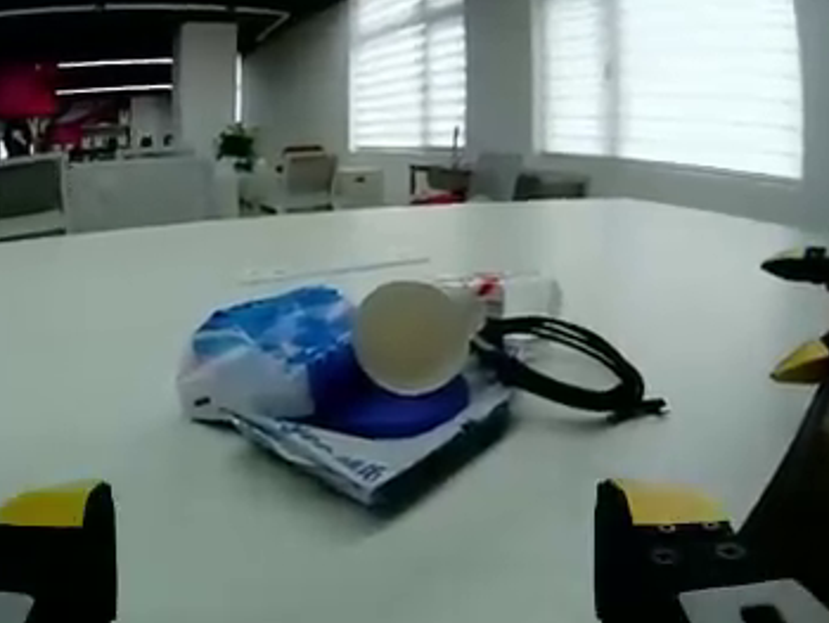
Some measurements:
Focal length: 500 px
Q1. Tell me how wide the paper cup is. Reply in plain English.
A1. From the image, the width of the paper cup is estimated at 72 mm.

Q2. Depth estimate for the paper cup, please. Reply in plain English.
A2. From the lens, the paper cup is about 305 mm away.

